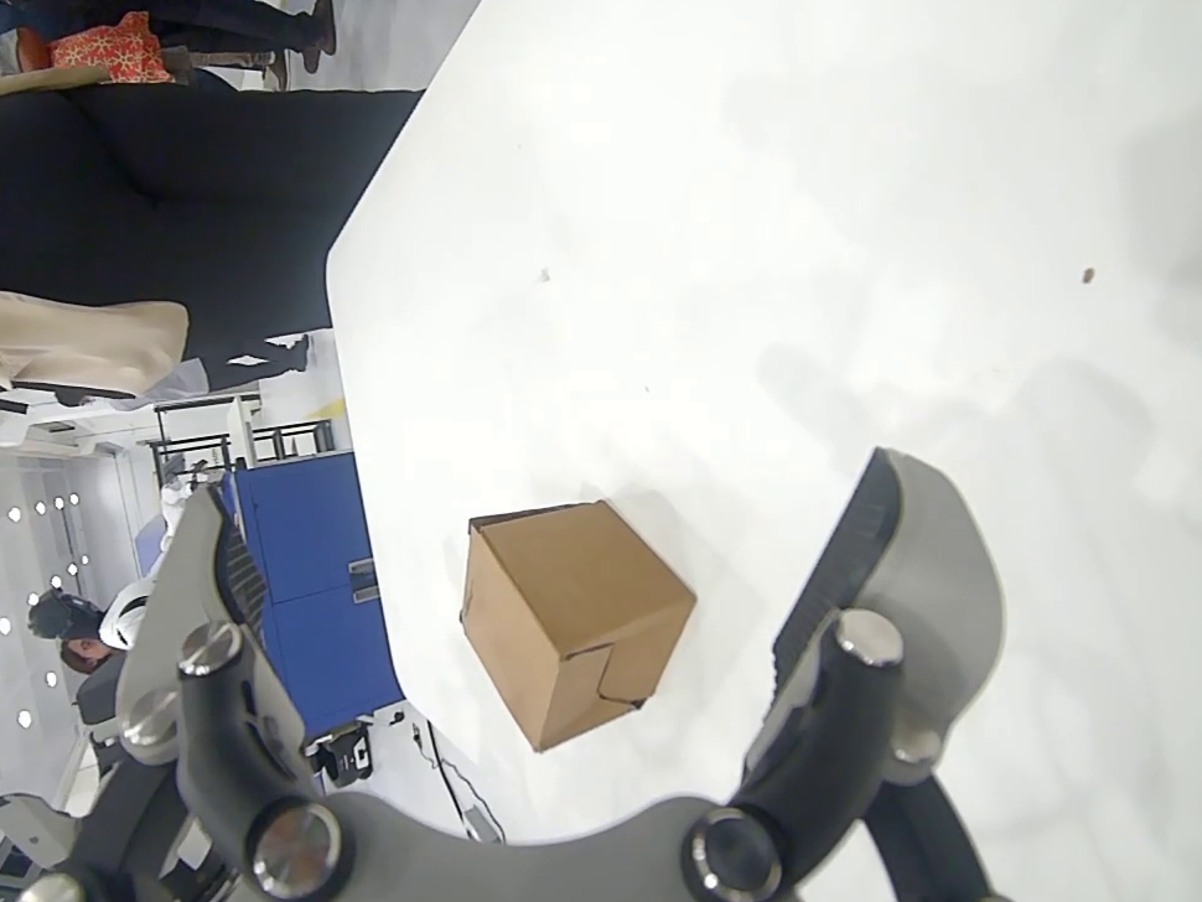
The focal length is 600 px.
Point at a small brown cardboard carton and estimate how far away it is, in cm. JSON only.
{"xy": [571, 617], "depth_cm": 26.1}
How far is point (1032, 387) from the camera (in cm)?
16.1
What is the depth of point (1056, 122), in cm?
14.7
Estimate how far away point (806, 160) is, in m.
0.206
